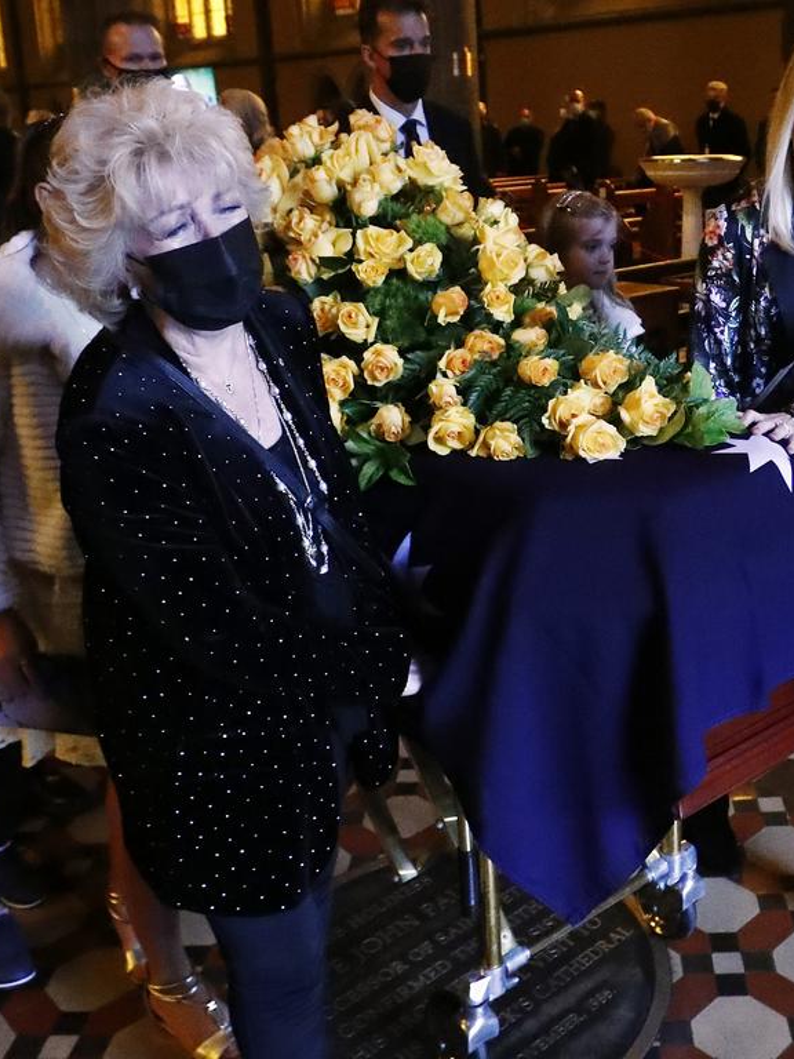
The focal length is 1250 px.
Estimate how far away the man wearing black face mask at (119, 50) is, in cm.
327.3
